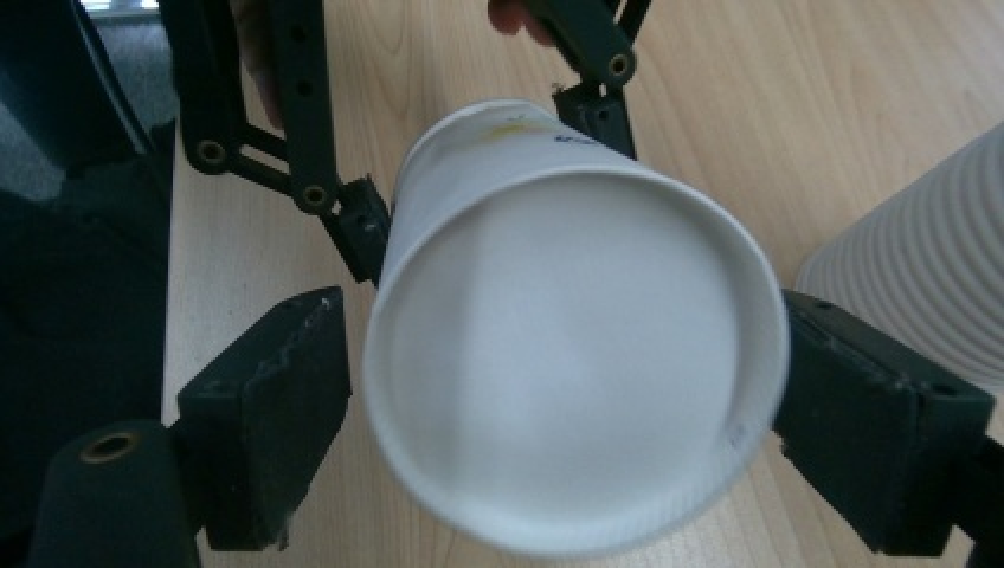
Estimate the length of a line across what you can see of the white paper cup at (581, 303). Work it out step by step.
Real span ≈ 6.0 cm
Edges: (461, 529), (650, 174)
Span in pixels = √((650 − 461)² + (529 − 174)²) = 402 px
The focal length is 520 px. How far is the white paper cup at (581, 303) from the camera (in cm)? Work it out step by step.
Distance from the camera = focal length × real span / span in pixels = 520 × 6.0 / 402 = 7.8 cm
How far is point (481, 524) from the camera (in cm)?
7.8
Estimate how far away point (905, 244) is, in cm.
15.7
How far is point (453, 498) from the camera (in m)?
0.08
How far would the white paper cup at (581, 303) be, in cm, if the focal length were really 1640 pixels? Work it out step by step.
Distance from the camera = focal length × real span / span in pixels = 1640 × 6.0 / 402 = 24.5 cm
